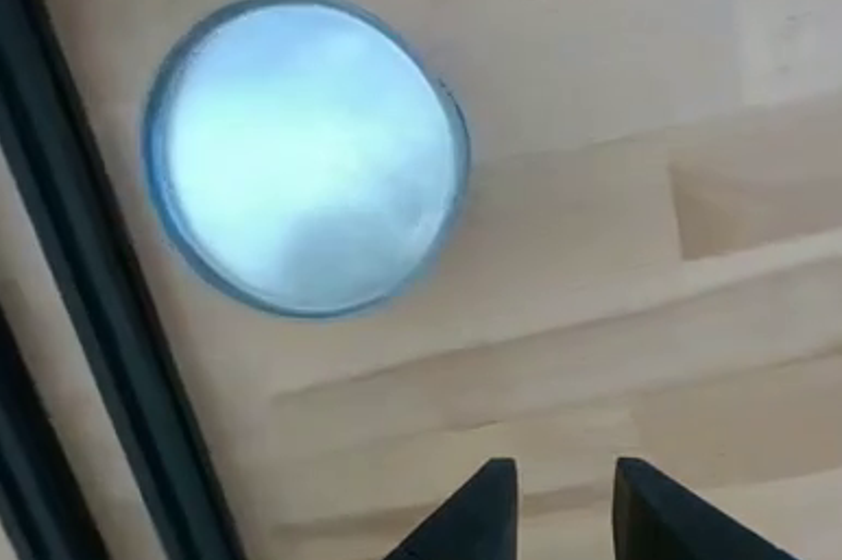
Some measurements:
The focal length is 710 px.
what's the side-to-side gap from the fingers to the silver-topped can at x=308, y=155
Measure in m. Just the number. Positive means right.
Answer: -0.050
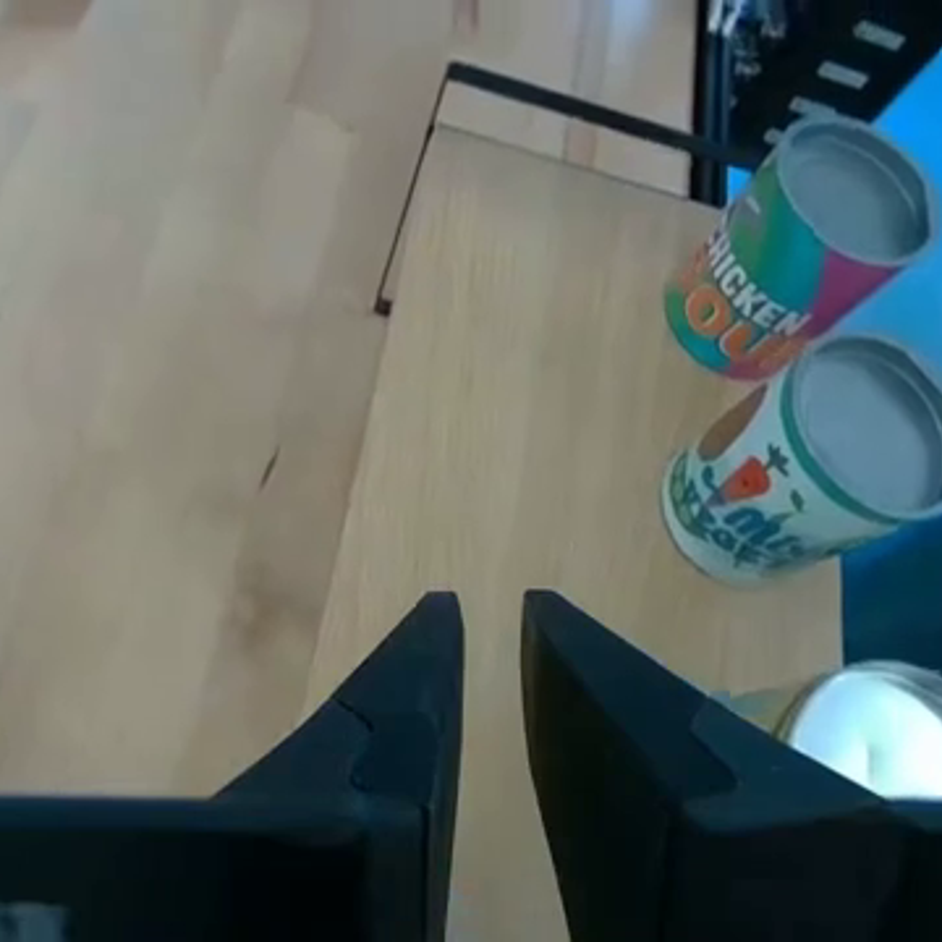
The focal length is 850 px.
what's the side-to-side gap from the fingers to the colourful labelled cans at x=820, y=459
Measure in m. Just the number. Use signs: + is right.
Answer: 0.114
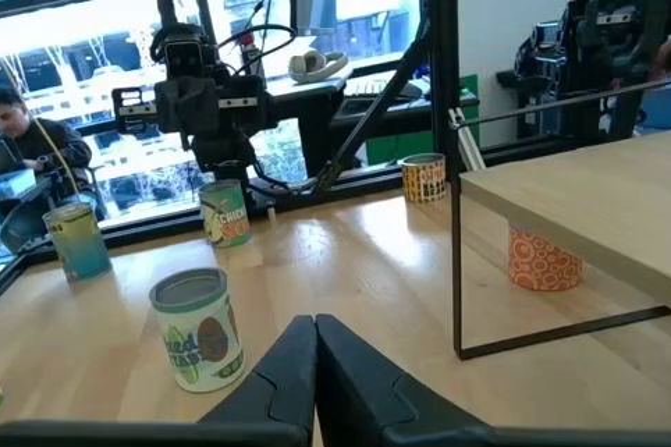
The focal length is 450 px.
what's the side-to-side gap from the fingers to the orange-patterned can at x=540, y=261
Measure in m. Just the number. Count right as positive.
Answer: 0.236
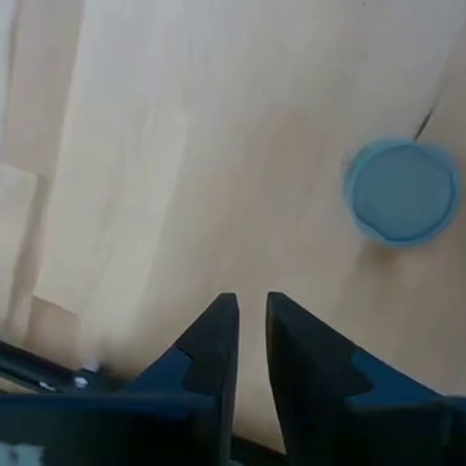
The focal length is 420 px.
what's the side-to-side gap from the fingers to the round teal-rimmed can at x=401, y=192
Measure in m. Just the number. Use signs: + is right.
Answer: 0.107
